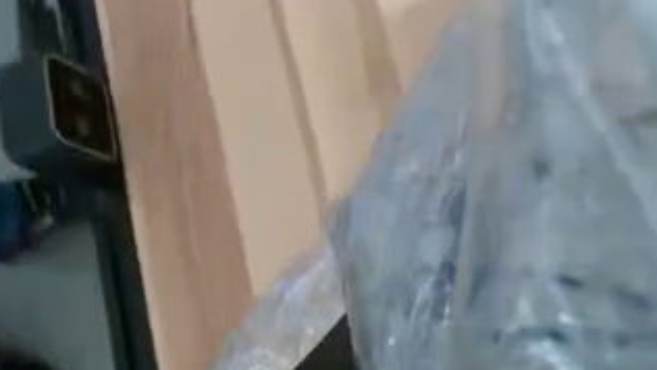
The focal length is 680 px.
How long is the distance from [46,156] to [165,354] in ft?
0.33

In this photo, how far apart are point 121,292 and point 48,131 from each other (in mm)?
82

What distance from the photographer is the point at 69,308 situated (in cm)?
121.1

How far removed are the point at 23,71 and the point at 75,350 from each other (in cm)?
100.0

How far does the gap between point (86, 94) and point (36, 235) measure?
1023mm

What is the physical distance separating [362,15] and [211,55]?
0.08 meters

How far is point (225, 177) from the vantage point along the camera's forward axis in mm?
322

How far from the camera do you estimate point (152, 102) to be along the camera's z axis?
34.1 cm

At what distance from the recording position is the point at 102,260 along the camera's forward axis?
12.87 inches

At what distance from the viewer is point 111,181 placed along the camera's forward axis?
1.087 feet

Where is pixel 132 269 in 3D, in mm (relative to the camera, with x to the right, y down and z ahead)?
(-92, 40, 323)

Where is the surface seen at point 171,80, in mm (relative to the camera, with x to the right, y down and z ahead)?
(-77, -52, 342)

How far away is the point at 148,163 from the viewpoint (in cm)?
33.4

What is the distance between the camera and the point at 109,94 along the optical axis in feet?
1.14

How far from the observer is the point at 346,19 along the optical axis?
326 millimetres

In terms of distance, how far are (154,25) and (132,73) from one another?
0.089 feet

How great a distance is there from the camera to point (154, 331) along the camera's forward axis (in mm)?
313

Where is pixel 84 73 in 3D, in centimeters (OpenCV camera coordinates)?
(-11.4, -5.2, 32.6)
